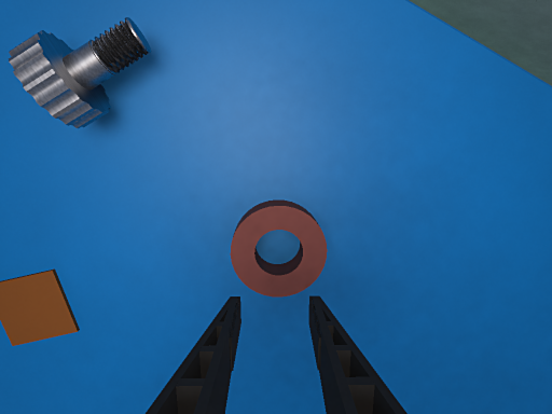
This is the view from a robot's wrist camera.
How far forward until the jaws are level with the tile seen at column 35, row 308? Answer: 6.7cm
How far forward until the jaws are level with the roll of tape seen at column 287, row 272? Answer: 5.8cm
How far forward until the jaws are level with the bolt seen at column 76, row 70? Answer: 3.8cm
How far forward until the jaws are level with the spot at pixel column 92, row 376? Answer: 7.0cm
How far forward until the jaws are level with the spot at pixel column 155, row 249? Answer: 7.2cm
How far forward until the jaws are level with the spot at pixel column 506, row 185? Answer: 7.9cm
